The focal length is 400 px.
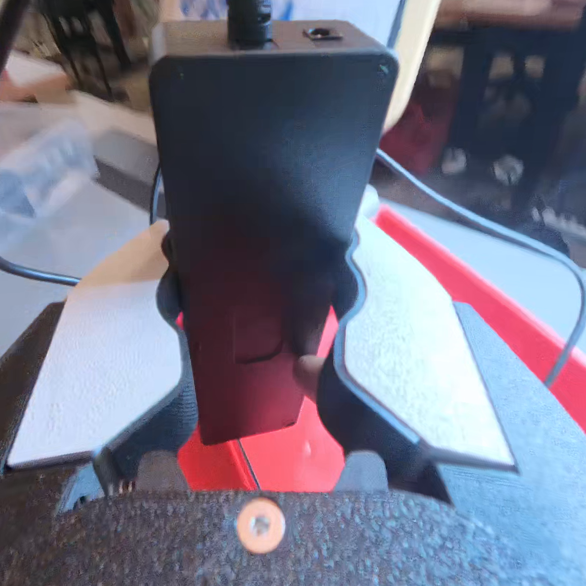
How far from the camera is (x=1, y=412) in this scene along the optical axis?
66 millimetres

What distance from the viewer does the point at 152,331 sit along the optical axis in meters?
0.08

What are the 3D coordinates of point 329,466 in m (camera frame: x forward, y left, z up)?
(0.301, -0.022, -0.119)

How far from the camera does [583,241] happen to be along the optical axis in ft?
4.81

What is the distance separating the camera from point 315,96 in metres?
0.07

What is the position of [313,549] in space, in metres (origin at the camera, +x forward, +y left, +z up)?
(0.052, -0.002, -0.030)

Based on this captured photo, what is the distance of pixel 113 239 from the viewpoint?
1.595 ft

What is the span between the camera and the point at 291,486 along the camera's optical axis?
0.29 metres

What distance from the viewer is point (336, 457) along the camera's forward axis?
1.000 feet

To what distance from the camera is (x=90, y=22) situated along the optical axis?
10.006 ft

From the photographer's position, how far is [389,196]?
5.647 feet

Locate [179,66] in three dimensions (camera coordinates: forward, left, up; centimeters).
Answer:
(6.1, 1.9, 3.9)
